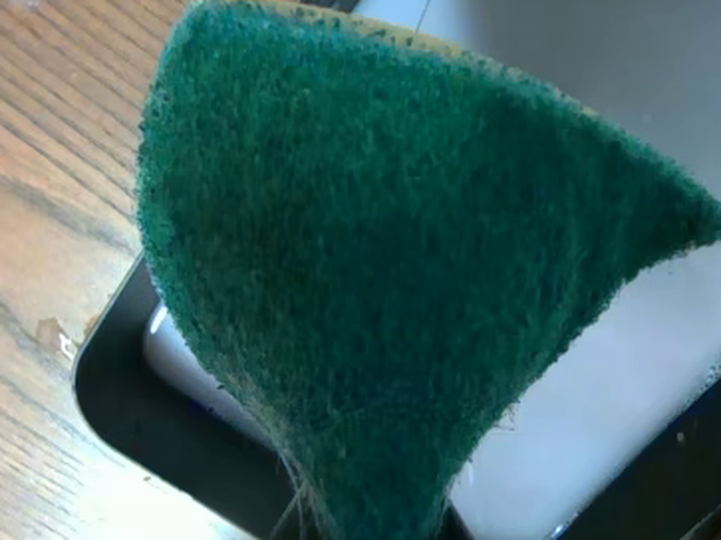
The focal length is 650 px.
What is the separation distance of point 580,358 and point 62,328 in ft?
0.62

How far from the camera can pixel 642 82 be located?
19.8cm

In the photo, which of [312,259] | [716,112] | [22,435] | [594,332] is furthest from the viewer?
[22,435]

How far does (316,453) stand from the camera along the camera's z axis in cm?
7.1

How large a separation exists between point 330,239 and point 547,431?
0.625 ft

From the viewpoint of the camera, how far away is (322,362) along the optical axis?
0.07m

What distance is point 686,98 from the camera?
0.20 meters

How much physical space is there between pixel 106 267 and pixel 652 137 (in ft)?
0.62

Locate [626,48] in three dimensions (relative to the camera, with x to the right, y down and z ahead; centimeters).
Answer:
(8.1, -6.8, 19.6)

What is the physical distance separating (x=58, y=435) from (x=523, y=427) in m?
0.18

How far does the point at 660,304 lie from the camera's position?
21.7 cm

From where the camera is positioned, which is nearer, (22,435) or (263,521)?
(263,521)

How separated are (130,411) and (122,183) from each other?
0.256ft

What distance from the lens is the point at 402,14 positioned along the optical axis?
0.648ft

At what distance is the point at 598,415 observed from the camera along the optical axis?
0.23 m

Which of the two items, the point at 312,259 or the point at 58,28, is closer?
the point at 312,259

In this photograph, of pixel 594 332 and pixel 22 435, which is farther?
pixel 22 435

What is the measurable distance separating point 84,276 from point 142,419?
57 mm

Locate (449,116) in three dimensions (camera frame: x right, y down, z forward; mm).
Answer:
(9, -16, 67)

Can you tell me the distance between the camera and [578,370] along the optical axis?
22.5 cm

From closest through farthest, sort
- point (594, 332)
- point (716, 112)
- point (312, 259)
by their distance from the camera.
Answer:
point (312, 259)
point (716, 112)
point (594, 332)

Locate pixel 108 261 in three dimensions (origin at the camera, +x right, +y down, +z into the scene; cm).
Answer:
(-9.0, -0.3, 23.2)

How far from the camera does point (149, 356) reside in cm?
23.4
